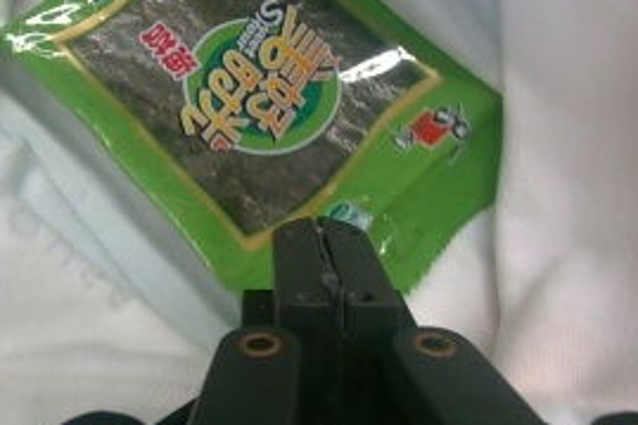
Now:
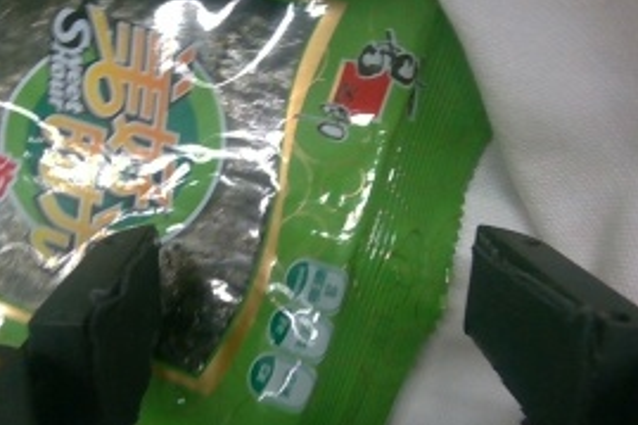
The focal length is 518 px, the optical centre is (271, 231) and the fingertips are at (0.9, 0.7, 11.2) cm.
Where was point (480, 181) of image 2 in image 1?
[468, 233]
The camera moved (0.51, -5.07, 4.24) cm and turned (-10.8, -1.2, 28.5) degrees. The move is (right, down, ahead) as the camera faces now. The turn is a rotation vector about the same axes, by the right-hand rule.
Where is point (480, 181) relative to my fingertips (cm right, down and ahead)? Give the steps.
Same point in image 1: (468, 233)
Lens distortion: small
Without the rotation = (468, 233) rotated by (10.8, 1.2, -28.5) degrees = (439, 36)
Shift in y = 36 − 181 = -145 px
Pixels from centre = 36 − 231 = -195 px
Depth = (focal length × move down − pixels from centre × move ahead) ÷ shift = (518 × (-5.07) − (-195) × 4.24) ÷ (-145) = (-2626.26 − (-826.8)) ÷ (-145) = -1799.46 ÷ (-145) = 12.4 cm
Right of the camera = (x − centre x) × depth ÷ focal length = (480 − 271) × 12.4 ÷ 518 = 5.0 cm
Down from the camera = (y − centre y) × depth ÷ focal length = (181 − 231) × 12.4 ÷ 518 = -1.2 cm
Offset = (right, down, depth) − fingertips = (5.0, -1.2, 12.4) − (0.9, 0.7, 11.2) = (4.1, -1.9, 1.2) cm
Between the fingers? no
